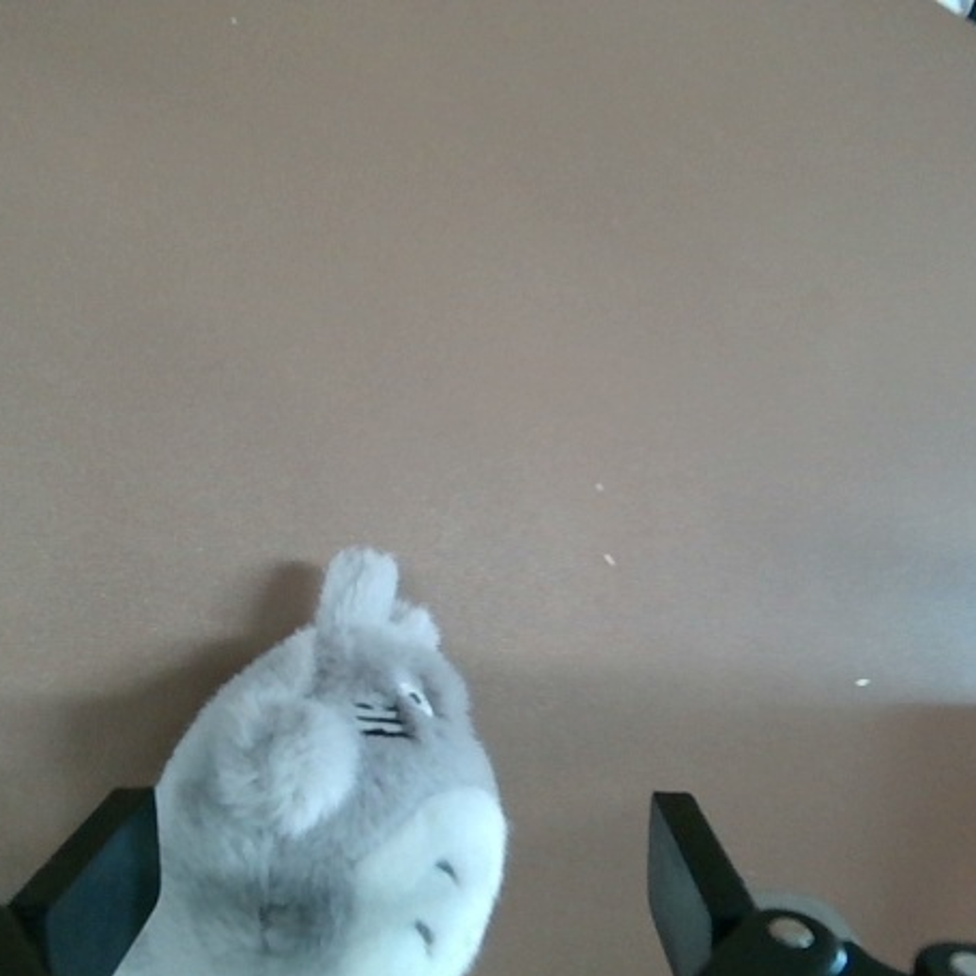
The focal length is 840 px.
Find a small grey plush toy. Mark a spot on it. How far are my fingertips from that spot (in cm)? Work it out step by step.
Where the fingertips would meet: pixel (403, 840), depth ≈ 16.4 cm
Small grey plush toy: pixel (332, 826), depth ≈ 15.4 cm
Forward = object depth − fingertip depth = 15.4 − 16.4 = -1.0 cm
Right of the fingertips ≈ -1.3 cm
Down from the fingertips ≈ -0.6 cm
Straight-line distance = √(forward² + right² + down²) = √((-1.0)² + (-1.3)² + (-0.6)²) = 1.7 cm
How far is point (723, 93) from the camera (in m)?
0.329
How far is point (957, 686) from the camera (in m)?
0.355
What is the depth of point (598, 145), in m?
0.296
